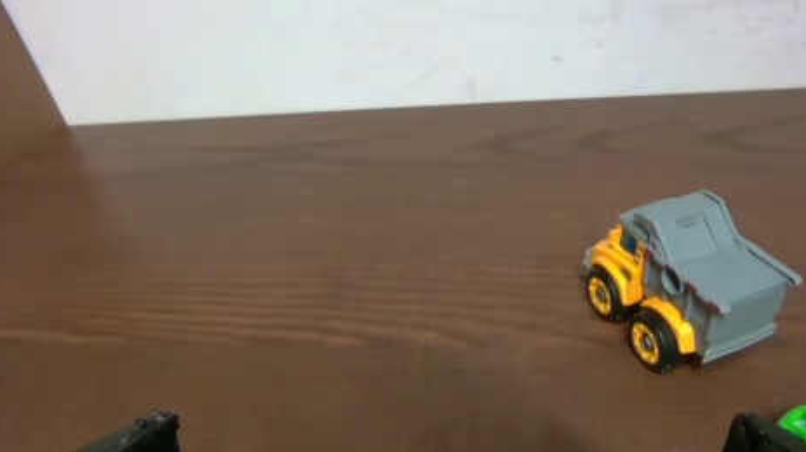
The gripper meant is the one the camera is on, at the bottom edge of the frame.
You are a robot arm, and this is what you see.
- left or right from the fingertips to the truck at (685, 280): right
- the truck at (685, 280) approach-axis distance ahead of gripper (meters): 0.161
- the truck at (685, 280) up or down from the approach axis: down
